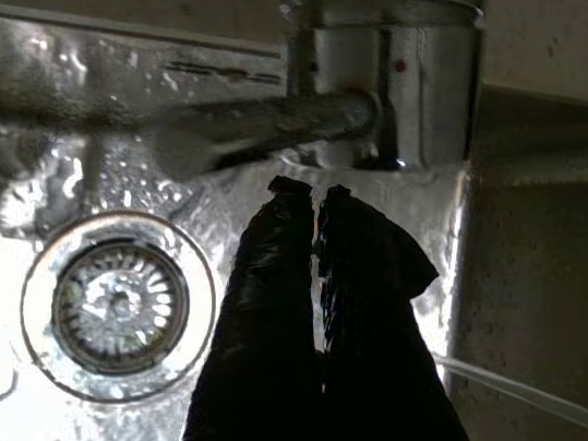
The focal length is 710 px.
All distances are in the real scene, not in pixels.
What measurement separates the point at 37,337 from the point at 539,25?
0.994 ft

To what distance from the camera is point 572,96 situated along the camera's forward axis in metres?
0.280

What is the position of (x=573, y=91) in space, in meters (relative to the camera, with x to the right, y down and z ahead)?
(0.104, -0.048, 0.279)

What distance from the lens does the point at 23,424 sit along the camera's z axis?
15.71 inches

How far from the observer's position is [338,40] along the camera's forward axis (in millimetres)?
157

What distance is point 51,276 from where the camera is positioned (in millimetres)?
399

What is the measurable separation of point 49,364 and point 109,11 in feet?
0.847

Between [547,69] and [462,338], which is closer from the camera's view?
[547,69]

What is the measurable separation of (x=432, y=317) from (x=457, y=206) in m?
0.079

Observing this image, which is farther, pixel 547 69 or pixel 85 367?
pixel 85 367

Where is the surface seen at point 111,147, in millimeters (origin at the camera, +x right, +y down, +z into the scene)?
(-105, -41, 406)

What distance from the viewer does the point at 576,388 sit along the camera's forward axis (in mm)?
416

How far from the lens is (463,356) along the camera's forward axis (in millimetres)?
496

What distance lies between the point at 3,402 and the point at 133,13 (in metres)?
0.274

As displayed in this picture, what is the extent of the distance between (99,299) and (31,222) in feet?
0.198

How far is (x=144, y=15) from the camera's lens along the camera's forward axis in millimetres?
212

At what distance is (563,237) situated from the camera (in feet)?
1.396

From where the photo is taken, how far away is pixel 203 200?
43.2cm

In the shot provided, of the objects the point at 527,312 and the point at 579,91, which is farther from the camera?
the point at 527,312

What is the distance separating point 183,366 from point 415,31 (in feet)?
1.057

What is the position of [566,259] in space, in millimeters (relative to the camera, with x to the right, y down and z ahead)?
(157, 23, 424)
